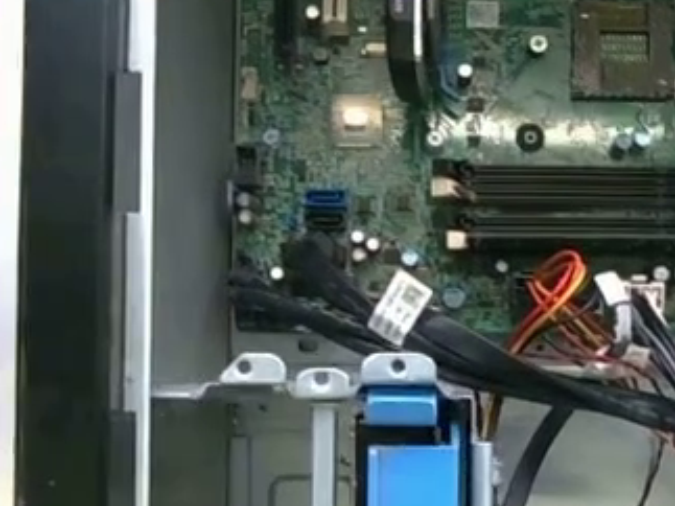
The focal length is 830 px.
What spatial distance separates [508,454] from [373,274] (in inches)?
3.66

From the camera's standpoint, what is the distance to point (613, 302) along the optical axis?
0.267m

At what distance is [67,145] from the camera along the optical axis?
195 mm

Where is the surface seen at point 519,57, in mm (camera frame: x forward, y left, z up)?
(346, -75, 81)

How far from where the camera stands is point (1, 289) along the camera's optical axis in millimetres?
383

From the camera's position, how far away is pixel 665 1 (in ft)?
1.112

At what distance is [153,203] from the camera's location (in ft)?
0.661

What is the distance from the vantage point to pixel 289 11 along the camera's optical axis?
13.96 inches

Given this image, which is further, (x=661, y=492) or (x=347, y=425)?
(x=661, y=492)

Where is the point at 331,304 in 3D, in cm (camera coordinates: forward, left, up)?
(29.1, 0.2, -1.8)

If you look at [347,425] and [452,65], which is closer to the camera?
[347,425]

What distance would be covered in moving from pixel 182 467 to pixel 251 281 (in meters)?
0.070

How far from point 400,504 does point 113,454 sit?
6.5 cm

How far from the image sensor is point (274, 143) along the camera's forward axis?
352mm

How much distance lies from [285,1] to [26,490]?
231 mm

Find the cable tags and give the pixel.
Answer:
(400, 297)

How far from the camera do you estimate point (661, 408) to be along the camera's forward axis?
0.896 feet

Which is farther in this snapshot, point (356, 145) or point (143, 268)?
point (356, 145)
